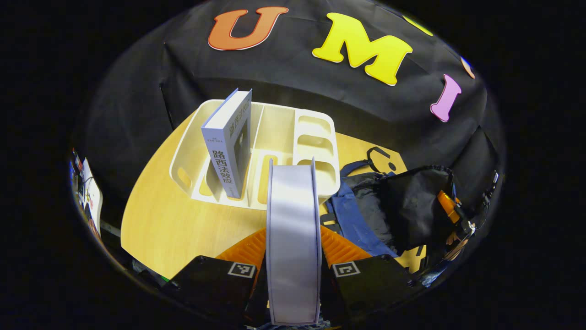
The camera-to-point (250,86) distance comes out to 46.7 cm.
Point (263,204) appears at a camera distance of 35.2 cm.
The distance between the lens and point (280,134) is 40.1 cm.
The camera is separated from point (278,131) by 39.1 cm.
